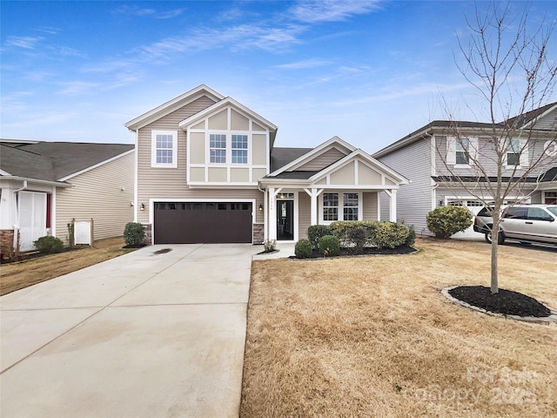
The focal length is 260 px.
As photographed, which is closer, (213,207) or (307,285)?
(307,285)

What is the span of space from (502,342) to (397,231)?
6671 mm

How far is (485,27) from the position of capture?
4852 millimetres

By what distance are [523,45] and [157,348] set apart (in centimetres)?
780

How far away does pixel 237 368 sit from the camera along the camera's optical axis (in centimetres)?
271

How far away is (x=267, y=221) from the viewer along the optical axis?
1119cm

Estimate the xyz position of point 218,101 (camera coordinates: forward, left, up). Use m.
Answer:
(12.87, 3.05, 5.42)

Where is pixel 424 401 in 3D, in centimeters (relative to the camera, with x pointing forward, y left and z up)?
(220, -126, -166)

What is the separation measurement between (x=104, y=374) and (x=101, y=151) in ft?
56.5

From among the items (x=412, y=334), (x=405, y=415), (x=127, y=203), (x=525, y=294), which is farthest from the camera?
(x=127, y=203)

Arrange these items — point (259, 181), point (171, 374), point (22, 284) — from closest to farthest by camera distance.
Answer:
point (171, 374) → point (22, 284) → point (259, 181)

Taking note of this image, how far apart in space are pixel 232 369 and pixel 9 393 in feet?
6.77

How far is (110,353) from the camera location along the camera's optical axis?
10.0ft

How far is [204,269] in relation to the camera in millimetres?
7156

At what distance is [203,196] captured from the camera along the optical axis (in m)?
12.5

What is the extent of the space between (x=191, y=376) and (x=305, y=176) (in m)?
8.96

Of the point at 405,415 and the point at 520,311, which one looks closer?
the point at 405,415

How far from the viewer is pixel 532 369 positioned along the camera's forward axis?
103 inches

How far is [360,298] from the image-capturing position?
4758 mm

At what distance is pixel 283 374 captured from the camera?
257cm

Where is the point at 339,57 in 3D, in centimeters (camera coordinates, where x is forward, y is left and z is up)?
(1288, -310, 762)

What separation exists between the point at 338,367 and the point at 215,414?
130 cm
